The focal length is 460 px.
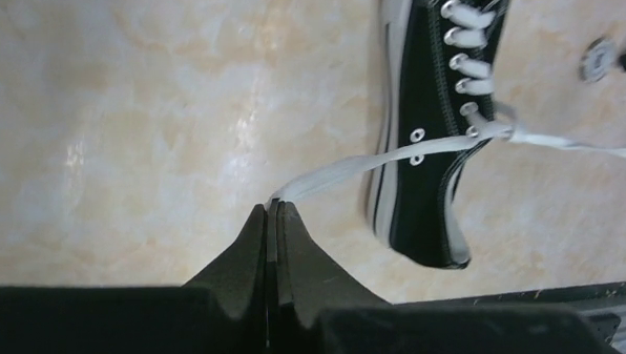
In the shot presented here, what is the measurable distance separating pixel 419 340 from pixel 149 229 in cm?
27.2

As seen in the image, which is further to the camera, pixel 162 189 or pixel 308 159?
pixel 308 159

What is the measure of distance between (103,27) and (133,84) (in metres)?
0.03

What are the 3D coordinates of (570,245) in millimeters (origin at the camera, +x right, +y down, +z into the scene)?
(288, 76, 537)

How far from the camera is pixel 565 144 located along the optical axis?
1.480 feet

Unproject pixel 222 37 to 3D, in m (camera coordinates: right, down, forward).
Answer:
(-0.052, -0.080, 0.251)

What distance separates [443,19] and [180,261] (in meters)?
0.23

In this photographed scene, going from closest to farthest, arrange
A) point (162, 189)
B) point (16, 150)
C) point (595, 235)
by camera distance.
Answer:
point (16, 150), point (162, 189), point (595, 235)

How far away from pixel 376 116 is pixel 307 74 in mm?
67

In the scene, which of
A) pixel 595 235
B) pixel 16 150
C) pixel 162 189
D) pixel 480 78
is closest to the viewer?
pixel 16 150

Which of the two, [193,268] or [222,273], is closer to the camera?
[222,273]

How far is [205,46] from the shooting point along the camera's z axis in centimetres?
24.9

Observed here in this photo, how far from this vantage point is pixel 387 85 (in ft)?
1.03

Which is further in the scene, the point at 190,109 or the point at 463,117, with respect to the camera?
the point at 463,117

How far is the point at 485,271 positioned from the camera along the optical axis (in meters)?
0.48

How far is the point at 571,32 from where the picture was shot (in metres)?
0.39

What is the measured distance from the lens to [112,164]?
0.826 feet

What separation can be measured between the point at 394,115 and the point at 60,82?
0.677 ft

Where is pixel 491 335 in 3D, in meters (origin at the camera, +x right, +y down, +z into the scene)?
(0.012, 0.011, 0.034)

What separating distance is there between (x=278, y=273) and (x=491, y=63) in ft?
0.93

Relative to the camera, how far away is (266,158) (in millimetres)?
299

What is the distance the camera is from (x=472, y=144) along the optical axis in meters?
0.32

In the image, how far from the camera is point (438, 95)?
299mm
